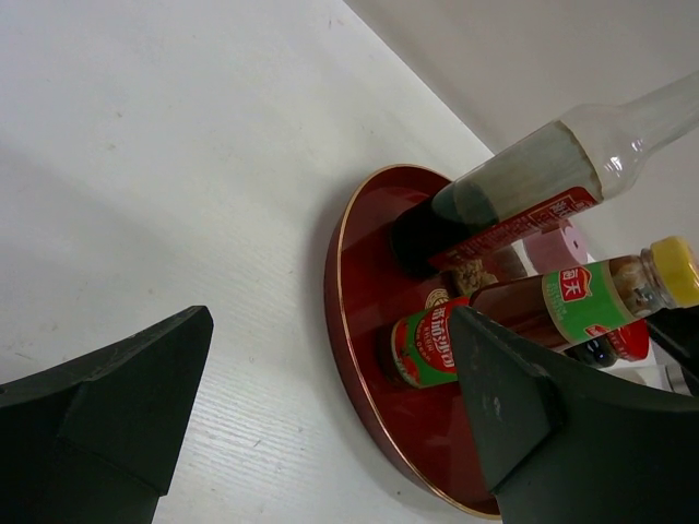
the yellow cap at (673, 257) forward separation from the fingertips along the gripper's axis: 4 cm.
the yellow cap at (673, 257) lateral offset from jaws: 16 cm to the right.
